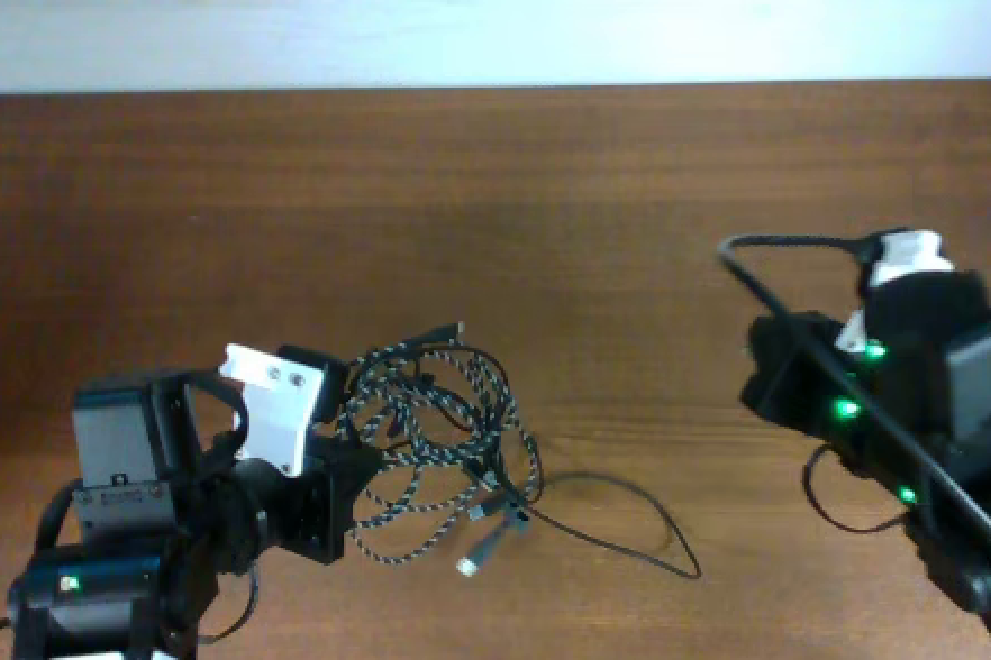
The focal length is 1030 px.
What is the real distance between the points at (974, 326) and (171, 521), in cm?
40.7
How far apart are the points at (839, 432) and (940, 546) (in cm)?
11.2
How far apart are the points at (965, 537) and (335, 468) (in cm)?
35.6
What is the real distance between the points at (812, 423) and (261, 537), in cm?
33.0
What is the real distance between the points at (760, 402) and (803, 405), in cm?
2.8
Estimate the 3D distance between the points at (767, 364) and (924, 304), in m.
0.175
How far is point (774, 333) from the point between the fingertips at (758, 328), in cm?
2.1
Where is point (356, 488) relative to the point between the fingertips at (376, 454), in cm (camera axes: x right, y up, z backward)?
-0.9, -2.2, 2.7
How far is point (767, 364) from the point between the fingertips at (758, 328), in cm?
4.2
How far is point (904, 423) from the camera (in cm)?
50.1
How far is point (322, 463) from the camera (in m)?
0.626
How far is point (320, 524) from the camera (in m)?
0.632
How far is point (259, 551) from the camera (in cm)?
61.4
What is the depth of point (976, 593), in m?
0.459
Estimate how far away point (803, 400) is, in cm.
59.7
